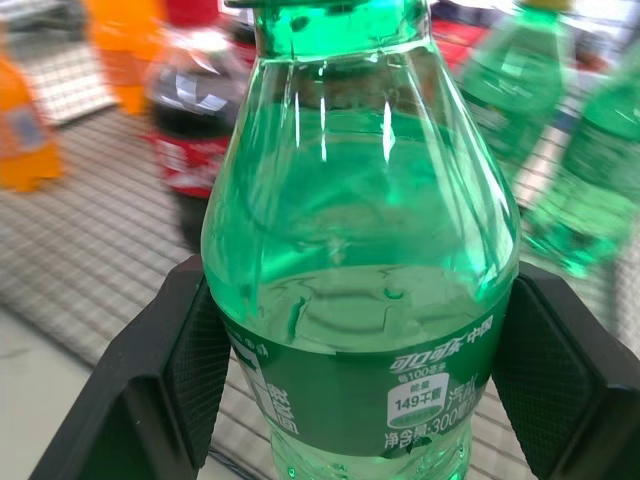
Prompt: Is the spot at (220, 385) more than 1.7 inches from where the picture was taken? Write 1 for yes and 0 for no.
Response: 1

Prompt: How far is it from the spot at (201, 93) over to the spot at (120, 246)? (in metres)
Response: Just about 0.147 metres.

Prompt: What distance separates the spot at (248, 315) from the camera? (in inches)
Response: 2.5 inches from the camera.

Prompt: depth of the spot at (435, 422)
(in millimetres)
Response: Estimated at 72 millimetres.

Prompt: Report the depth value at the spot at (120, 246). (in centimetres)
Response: It's roughly 28.5 centimetres from the lens.

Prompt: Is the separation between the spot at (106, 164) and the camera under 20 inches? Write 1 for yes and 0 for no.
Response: 1

